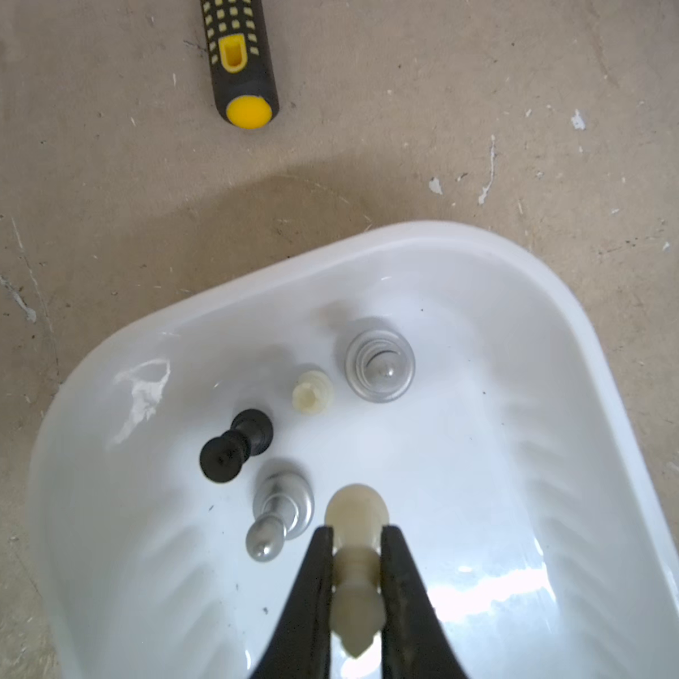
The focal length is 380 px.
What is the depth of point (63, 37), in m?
0.18
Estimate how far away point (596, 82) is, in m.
0.18
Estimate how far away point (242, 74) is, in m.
0.15
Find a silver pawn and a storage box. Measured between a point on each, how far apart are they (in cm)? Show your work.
Silver pawn: at (280, 516), depth ≈ 13.7 cm
Storage box: at (555, 329), depth ≈ 11.0 cm
Difference across the image ≈ 10.6 cm
Depth difference = 13.7 − 11.0 = 2.7 cm
Straight-line distance = √(difference across the image² + depth difference²) = √(10.6² + 2.7²) = 10.9 cm
